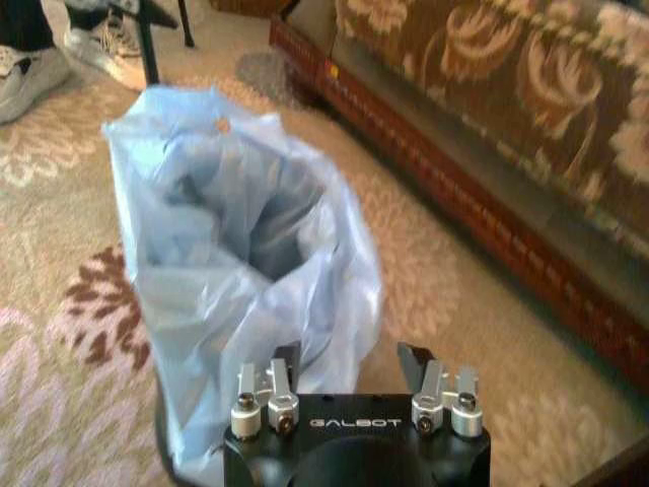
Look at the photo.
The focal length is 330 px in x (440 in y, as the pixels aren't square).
### Do you think point (475, 418) or point (584, 335) is closer to the camera?
point (475, 418)

### Do you think point (420, 274) or point (174, 278) is closer to the camera?
point (174, 278)

### Do you think point (273, 46) or point (26, 303) is closer to the camera?
point (26, 303)

### distance camera point (106, 93)
(Unit: cm) Leave out the unit.
87.3

### Point (174, 278) to point (475, 418), how far in cm? Leave out the unit.
21.0

